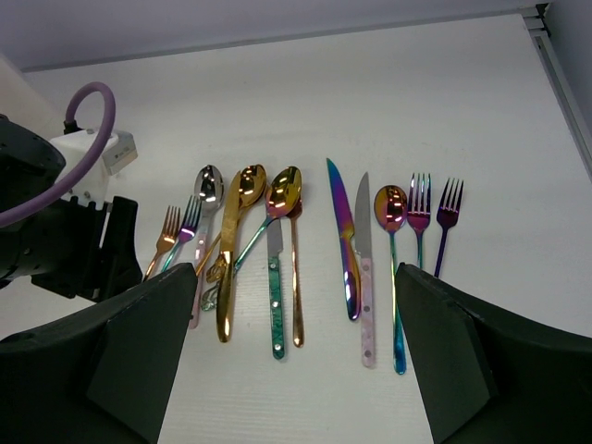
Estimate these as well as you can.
Viewing the camera frame correctly, on which side of the gripper is the pink-handled silver knife located at [363, 238], right or left?
Answer:
right
Starting at the pink-handled silver knife located at [363, 238] and applying the offset to the teal-handled knife located at [274, 230] twice, on which side of the teal-handled knife located at [274, 230] do you land, left or right?
Answer:
left
